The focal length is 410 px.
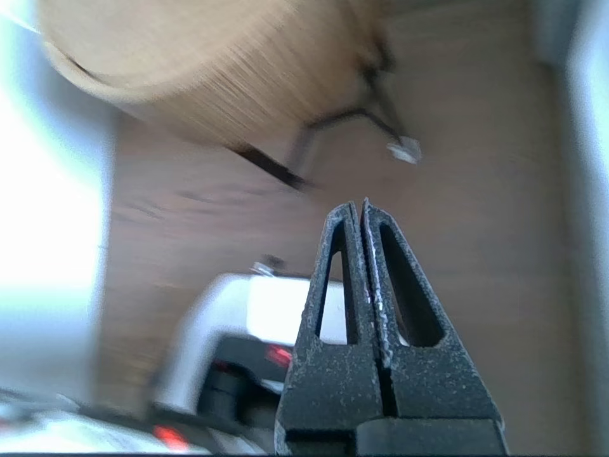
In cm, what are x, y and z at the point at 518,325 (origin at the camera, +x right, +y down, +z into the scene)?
(40.4, 18.4, 75.8)

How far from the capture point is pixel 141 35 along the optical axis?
448 millimetres

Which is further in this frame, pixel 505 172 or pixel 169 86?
pixel 505 172

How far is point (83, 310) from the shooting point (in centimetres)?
113.8

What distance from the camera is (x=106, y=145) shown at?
3.995 feet

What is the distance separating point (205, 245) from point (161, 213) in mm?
181

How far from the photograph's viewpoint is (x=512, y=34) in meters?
0.829

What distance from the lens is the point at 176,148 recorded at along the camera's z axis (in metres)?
1.178

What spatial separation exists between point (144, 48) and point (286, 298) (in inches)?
15.95

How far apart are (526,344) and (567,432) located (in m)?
0.156

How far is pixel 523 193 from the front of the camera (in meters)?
0.785

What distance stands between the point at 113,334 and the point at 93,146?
54.0 centimetres

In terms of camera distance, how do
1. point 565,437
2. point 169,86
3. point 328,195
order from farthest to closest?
point 328,195 > point 565,437 > point 169,86

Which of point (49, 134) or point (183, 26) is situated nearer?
point (183, 26)

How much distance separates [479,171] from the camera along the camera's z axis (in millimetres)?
828

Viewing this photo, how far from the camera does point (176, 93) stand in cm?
41.6

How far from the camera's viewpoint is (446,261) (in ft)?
2.742

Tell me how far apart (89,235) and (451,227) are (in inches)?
37.31

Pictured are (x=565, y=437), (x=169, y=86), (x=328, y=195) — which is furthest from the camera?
(x=328, y=195)

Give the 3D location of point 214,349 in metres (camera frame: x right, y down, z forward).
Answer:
(-0.163, 0.219, 0.747)

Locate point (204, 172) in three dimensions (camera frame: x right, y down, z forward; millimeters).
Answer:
(-271, -152, 1124)

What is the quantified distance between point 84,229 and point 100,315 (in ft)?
0.902

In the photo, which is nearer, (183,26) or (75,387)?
(183,26)
